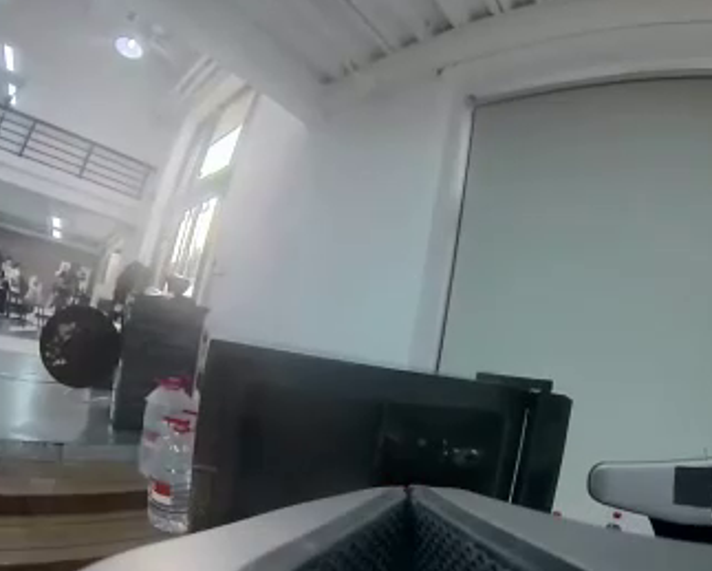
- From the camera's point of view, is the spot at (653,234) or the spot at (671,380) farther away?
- The spot at (653,234)
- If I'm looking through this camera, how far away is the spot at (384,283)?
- 1.9 m
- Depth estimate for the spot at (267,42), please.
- 2.3 m
